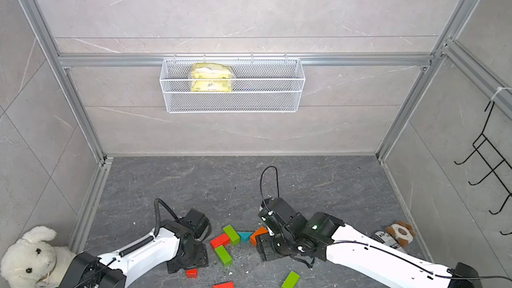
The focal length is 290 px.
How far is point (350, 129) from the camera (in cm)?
117.3
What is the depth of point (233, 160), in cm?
122.5
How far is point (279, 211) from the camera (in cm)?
60.9
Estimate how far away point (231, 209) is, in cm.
105.6
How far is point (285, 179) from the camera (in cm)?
115.9
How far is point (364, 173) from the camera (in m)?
1.180
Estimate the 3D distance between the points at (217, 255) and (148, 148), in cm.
57.5
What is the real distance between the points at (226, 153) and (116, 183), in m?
0.458
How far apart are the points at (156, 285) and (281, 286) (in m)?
0.374
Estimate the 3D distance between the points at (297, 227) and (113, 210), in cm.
72.0
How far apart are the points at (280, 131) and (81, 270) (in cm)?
91.5
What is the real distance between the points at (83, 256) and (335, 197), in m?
0.890
